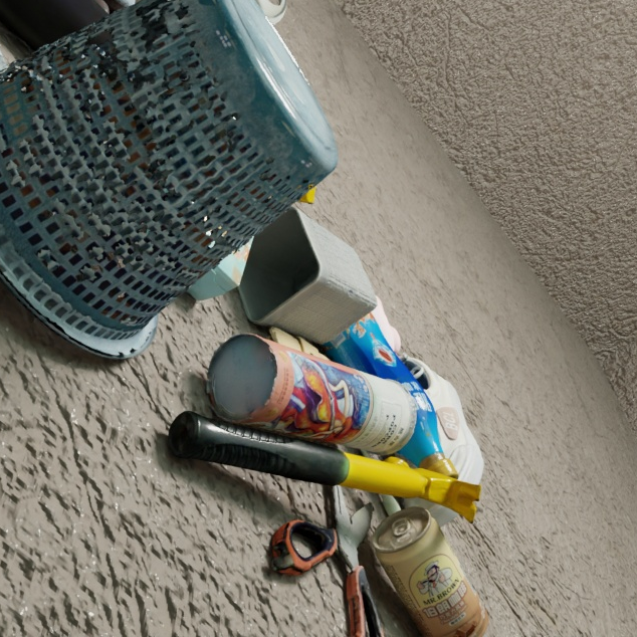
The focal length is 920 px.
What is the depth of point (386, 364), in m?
0.884
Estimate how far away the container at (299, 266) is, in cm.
89.7
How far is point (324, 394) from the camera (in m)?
0.737
